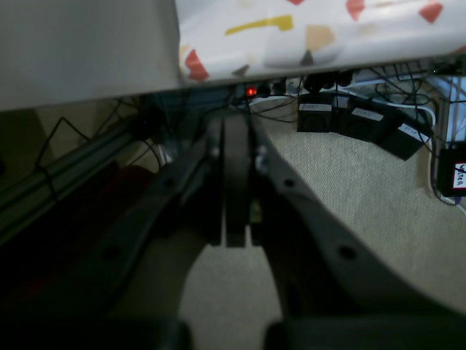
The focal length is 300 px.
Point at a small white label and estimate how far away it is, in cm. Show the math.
Location: (371, 115)
Endpoints: (353, 110), (382, 118)
Apparent size = √((382 - 353)² + (118 - 110)²) = 30 px
Physical size ≈ 7.8 cm
Distance = focal length · physical size / apparent size = 300 · 7.8 / 30 = 78.0 cm
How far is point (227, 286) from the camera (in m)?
1.171
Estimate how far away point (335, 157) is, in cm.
90.5
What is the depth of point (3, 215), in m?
0.409
